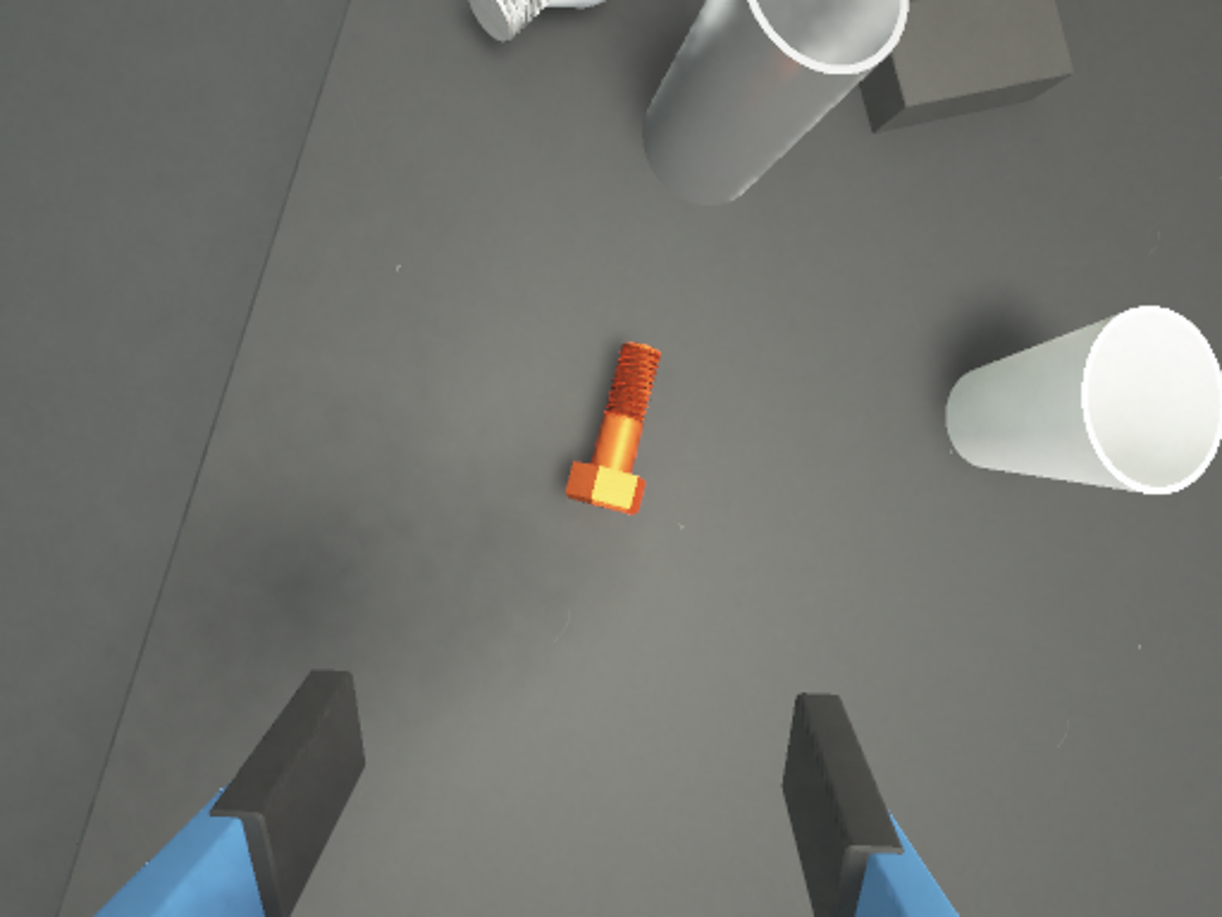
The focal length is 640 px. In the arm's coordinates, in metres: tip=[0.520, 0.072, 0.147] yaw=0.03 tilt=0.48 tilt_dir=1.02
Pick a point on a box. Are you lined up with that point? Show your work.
Box: pixel (965, 60)
Spot straight below the gripper: (503, 588)
Error right in the picture: about 0.228 m
Error up in the picture: about 0.280 m
Picture right, in the arm's axes = (cos(yaw), sin(yaw)) = (cos(0.03), sin(0.03)) = (1.000, 0.030)
Picture up, in the arm's axes = (-sin(yaw), cos(yaw)) = (-0.030, 1.000)
Move = error right * picture right + error up * picture up = 0.228 * (1.000, 0.030) + 0.280 * (-0.030, 1.000) = (0.220, 0.287) m
New position = tip + move = (0.520, 0.072) + (0.220, 0.287) = (0.740, 0.359) m
Distance to move = sqrt(0.220^2 + 0.287^2) = 0.362 m
Lined up (within 0.02 m)? 0.362 >= 0.02, so no
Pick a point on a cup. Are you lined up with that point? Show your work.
Cup: pixel (1130, 407)
Spot straight below the gripper: (503, 588)
Error right in the picture: about 0.306 m
Error up in the picture: about 0.100 m
Picture right, in the arm's axes = (cos(yaw), sin(yaw)) = (cos(0.03), sin(0.03)) = (1.000, 0.030)
Picture up, in the arm's axes = (-sin(yaw), cos(yaw)) = (-0.030, 1.000)
Move = error right * picture right + error up * picture up = 0.306 * (1.000, 0.030) + 0.100 * (-0.030, 1.000) = (0.303, 0.109) m
New position = tip + move = (0.520, 0.072) + (0.303, 0.109) = (0.823, 0.181) m
Distance to move = sqrt(0.303^2 + 0.109^2) = 0.322 m
Lined up (within 0.02 m)? 0.322 >= 0.02, so no
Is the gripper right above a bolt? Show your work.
Bolt: pixel (619, 435)
Spot straight below the gripper: (503, 588)
Error right in the picture: about 0.047 m
Error up in the picture: about 0.073 m
Picture right, in the arm's axes = (cos(yaw), sin(yaw)) = (cos(0.03), sin(0.03)) = (1.000, 0.030)
Picture up, in the arm's axes = (-sin(yaw), cos(yaw)) = (-0.030, 1.000)
Move = error right * picture right + error up * picture up = 0.047 * (1.000, 0.030) + 0.073 * (-0.030, 1.000) = (0.045, 0.074) m
New position = tip + move = (0.520, 0.072) + (0.045, 0.074) = (0.565, 0.146) m
Distance to move = sqrt(0.045^2 + 0.074^2) = 0.087 m
Lined up (within 0.02 m)? 0.087 >= 0.02, so no
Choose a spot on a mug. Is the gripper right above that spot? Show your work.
Mug: pixel (757, 87)
Spot straight below the gripper: (503, 588)
Error right in the picture: about 0.077 m
Error up in the picture: about 0.200 m
Picture right, in the arm's axes = (cos(yaw), sin(yaw)) = (cos(0.03), sin(0.03)) = (1.000, 0.030)
Picture up, in the arm's axes = (-sin(yaw), cos(yaw)) = (-0.030, 1.000)
Move = error right * picture right + error up * picture up = 0.077 * (1.000, 0.030) + 0.200 * (-0.030, 1.000) = (0.071, 0.202) m
New position = tip + move = (0.520, 0.072) + (0.071, 0.202) = (0.591, 0.274) m
Distance to move = sqrt(0.071^2 + 0.202^2) = 0.214 m
Lined up (within 0.02 m)? 0.214 >= 0.02, so no
